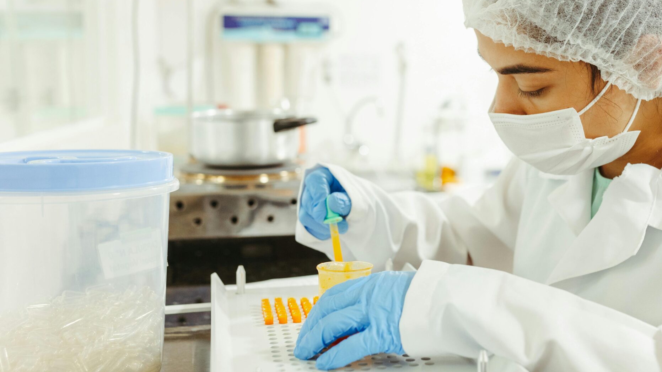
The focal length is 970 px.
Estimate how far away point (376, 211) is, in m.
1.251
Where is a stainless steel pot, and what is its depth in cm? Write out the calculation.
Location: (246, 138)
Endpoints: (193, 140), (315, 121)
Size in pixels = √((315 - 193)² + (140 - 121)²) = 123 px
Real size ≈ 22.6 cm
Distance = focal length × real size / size in pixels = 970 × 22.6 / 123 = 178.2 cm
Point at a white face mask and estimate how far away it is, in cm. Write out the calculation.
Location: (560, 140)
Endpoints: (497, 132), (631, 145)
Size in pixels = √((631 - 497)² + (145 - 132)²) = 135 px
Real size ≈ 15.4 cm
Distance = focal length × real size / size in pixels = 970 × 15.4 / 135 = 110.7 cm
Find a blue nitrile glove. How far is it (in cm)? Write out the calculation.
Location: (356, 321)
Endpoints: (298, 358), (416, 273)
Size in pixels = √((416 - 298)² + (358 - 273)²) = 145 px
Real size ≈ 13.2 cm
Distance = focal length × real size / size in pixels = 970 × 13.2 / 145 = 88.3 cm
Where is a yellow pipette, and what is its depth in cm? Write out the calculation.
Location: (334, 230)
Endpoints: (327, 198), (339, 260)
Size in pixels = √((339 - 327)² + (260 - 198)²) = 63 px
Real size ≈ 7.8 cm
Distance = focal length × real size / size in pixels = 970 × 7.8 / 63 = 120.1 cm
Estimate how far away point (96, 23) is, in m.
2.013
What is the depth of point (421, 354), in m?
0.879
